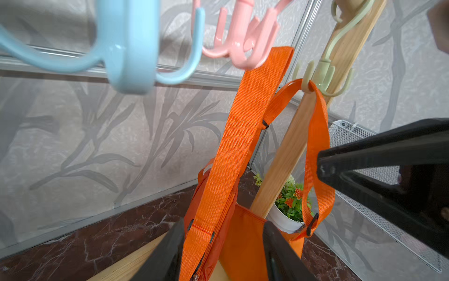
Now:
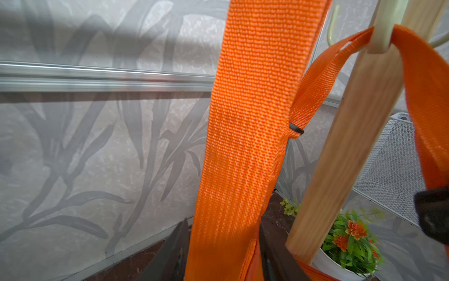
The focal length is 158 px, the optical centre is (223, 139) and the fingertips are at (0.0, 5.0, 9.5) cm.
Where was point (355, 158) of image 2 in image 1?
[298, 147]
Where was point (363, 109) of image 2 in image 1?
[305, 118]
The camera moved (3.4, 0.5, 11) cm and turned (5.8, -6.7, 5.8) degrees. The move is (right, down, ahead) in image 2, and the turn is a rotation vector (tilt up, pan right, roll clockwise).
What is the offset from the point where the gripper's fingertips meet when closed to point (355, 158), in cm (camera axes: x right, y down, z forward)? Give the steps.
Match in image 1: (298, 147)
Lens distortion: small
With the camera's turn undone = (298, 147) rotated by (-5.8, 6.7, -5.8) degrees = (324, 155)
Parallax in x = 324 - 355 = -31 px
Pixels from centre = 324 - 223 = 101 px
Depth = (focal length × move right - pixels from centre × move ahead) / parallax = (158 × 3.4 - 101 × 11) / (-31) = (537.2 - 1111) / (-31) = -573.8 / (-31) = 18.5 cm
Right of the camera ≈ 15.6 cm
Down from the camera ≈ 2.0 cm
Offset = (right, down, depth) - fingertips = (15.6, 2.0, 18.5) - (0.0, 5.0, 9.5) = (15.6, -3.0, 9.0) cm
Between the fingers? no
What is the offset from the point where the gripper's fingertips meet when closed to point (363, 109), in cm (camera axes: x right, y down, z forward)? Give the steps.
Match in image 1: (305, 118)
Lens distortion: small
With the camera's turn undone = (305, 118) rotated by (-5.8, 6.7, -5.8) degrees = (327, 124)
Parallax in x = 327 - 363 = -36 px
Pixels from centre = 327 - 223 = 104 px
Depth = (focal length × move right - pixels from centre × move ahead) / parallax = (158 × 3.4 - 104 × 11) / (-36) = (537.2 - 1144) / (-36) = -606.8 / (-36) = 16.9 cm
Right of the camera = (x - centre x) × depth / focal length = (363 - 223) × 16.9 / 158 = 15.0 cm
Down from the camera = (y - centre y) × depth / focal length = (109 - 139) × 16.9 / 158 = -3.2 cm
Offset = (right, down, depth) - fingertips = (15.0, -3.2, 16.9) - (0.0, 5.0, 9.5) = (15.0, -8.2, 7.4) cm
Between the fingers? no
